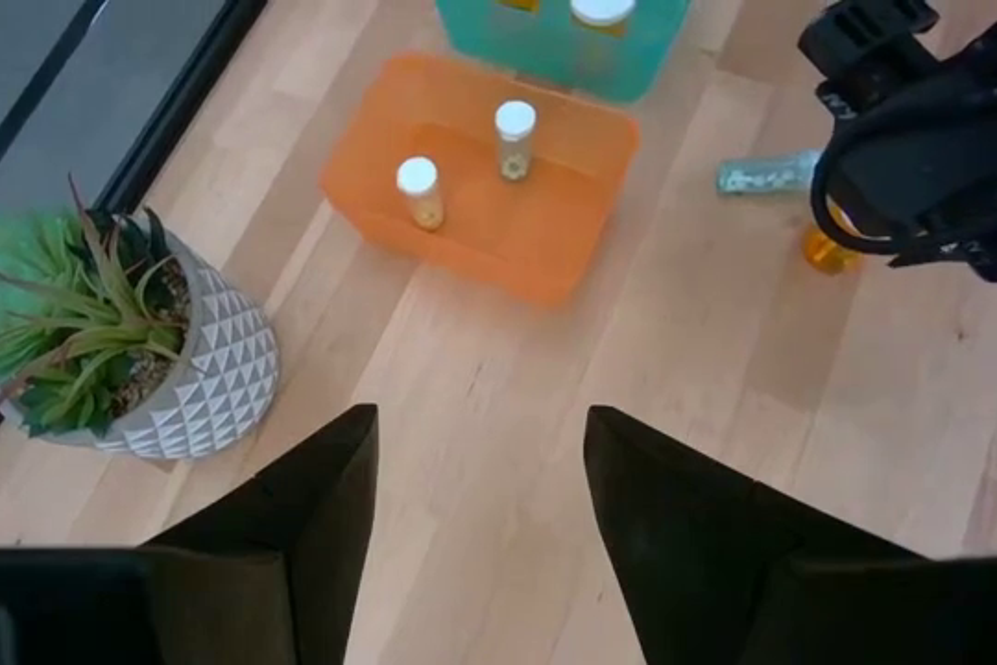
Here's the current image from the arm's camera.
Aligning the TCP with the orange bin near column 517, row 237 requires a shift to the right.
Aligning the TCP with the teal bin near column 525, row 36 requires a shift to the right.
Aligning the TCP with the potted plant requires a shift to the left.
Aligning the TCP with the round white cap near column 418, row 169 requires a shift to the left.
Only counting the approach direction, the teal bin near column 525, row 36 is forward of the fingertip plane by three hundred ninety-five millimetres.
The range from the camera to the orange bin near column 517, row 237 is four hundred forty-one millimetres.
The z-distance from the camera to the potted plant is two hundred ninety-five millimetres.
